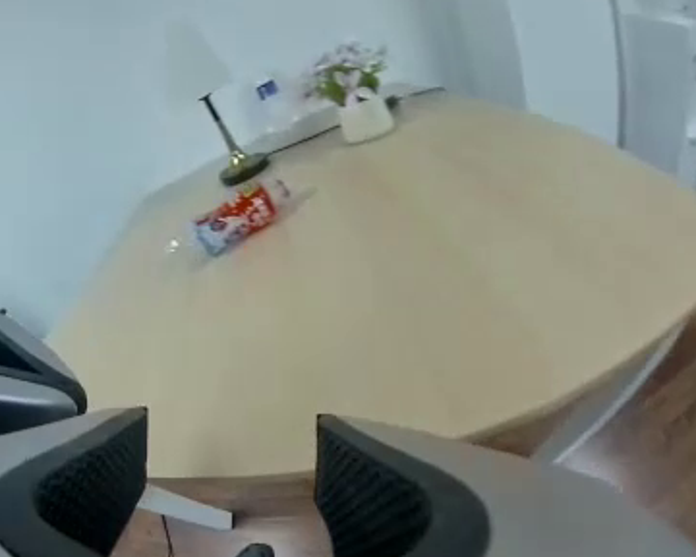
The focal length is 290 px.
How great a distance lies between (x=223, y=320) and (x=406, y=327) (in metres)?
0.189

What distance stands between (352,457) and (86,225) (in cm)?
135.4

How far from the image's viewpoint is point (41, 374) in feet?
0.259

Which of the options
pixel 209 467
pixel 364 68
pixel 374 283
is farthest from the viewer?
pixel 364 68

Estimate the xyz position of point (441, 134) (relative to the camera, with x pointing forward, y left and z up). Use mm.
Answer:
(493, -170, 239)

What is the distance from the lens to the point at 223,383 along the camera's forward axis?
234mm

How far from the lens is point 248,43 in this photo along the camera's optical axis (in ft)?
2.371

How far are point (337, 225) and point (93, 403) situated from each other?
0.373 m

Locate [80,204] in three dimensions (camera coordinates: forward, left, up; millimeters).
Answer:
(812, 1037, 315)

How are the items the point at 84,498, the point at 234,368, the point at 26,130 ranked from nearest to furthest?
1. the point at 84,498
2. the point at 234,368
3. the point at 26,130

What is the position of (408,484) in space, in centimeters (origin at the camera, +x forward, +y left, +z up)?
(5.9, -1.6, -4.4)

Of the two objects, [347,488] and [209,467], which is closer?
[347,488]

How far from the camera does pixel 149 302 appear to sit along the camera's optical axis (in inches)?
14.15

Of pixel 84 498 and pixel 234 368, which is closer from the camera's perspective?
pixel 84 498

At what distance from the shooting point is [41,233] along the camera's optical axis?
0.800 metres

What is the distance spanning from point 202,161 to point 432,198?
2.822 ft

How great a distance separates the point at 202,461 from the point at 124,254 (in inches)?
22.57

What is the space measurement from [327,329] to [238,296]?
0.126m

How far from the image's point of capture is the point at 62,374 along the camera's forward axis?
0.086 metres

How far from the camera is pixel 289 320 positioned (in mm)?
275

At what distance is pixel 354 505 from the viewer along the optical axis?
74 mm

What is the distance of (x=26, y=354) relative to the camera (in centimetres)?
8.0

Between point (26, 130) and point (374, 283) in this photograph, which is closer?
point (374, 283)
